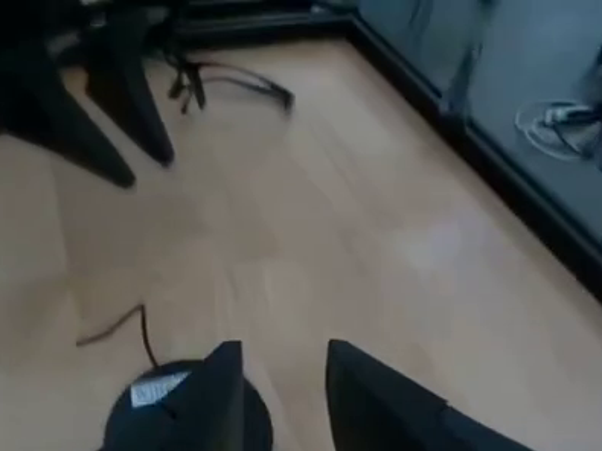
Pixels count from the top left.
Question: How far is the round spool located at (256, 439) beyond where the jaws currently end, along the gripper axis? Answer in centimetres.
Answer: 7.1

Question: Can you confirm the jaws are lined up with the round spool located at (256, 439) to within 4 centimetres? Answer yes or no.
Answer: no

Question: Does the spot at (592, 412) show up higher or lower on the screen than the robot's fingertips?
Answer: lower

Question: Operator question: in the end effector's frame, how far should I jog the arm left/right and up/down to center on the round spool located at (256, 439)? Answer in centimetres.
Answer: left 0.3; down 7.8

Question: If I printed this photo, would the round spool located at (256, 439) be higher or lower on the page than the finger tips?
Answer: lower

